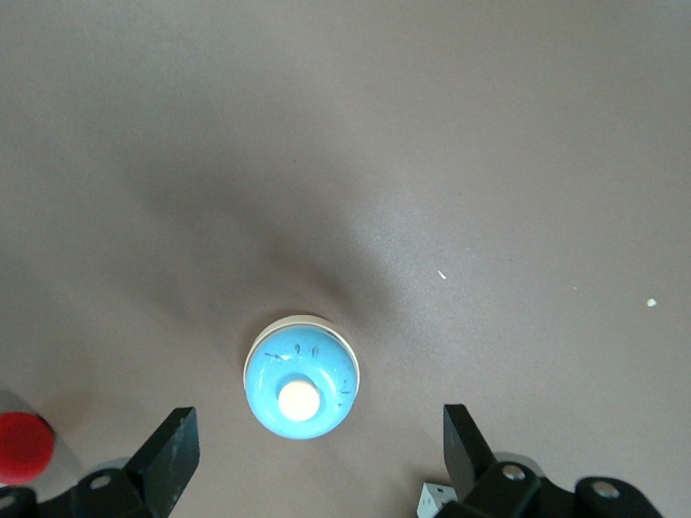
If I'm looking through this camera, how far away is the bell @ [301, 378], in m? Digits only.
0.200
Is pixel [353, 412] less than 0.1 metres away from where the picture was taken?
no
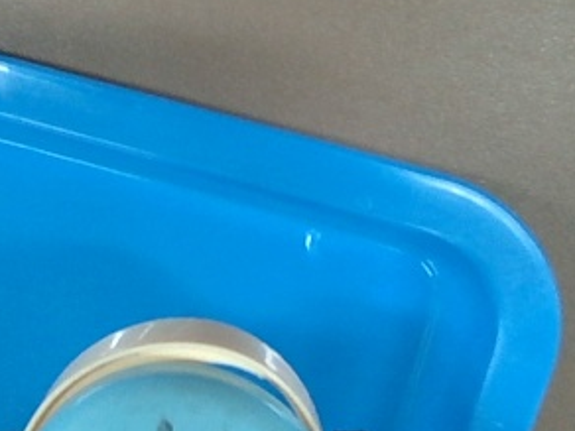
If I'm looking through this camera, how far away is pixel [379, 168], in m? Digits only.
0.171
Is pixel [8, 325] less than 0.47 metres away from where the picture was taken?
yes
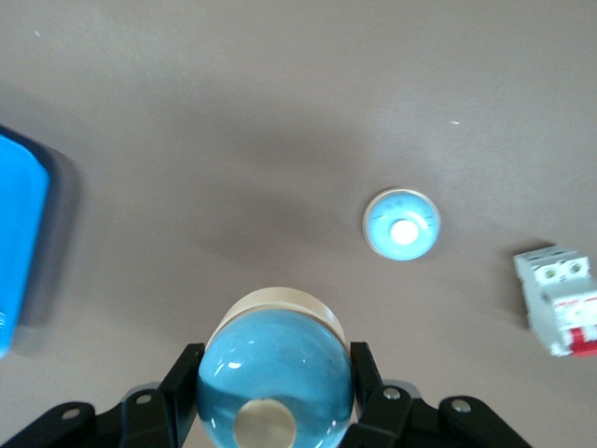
If I'm looking through this camera, how far away is the glossy blue bell @ [275, 369], in m? Digits only.
0.116
Is the white circuit breaker @ [560, 299] less than 0.18 metres away from where the picture was taken?
no
